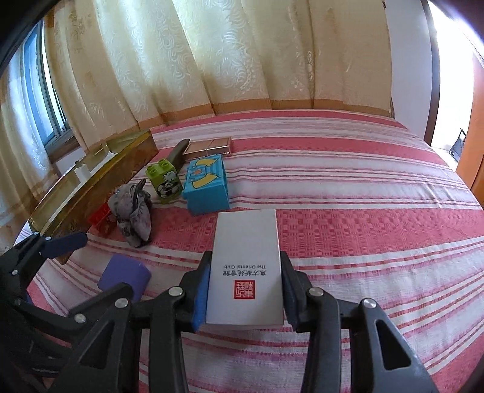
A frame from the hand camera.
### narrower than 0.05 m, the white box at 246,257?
yep

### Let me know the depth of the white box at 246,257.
Its depth is about 0.10 m.

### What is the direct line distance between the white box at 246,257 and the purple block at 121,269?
Straight line: 0.11 m.

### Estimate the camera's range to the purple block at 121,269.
Approximately 0.12 m.

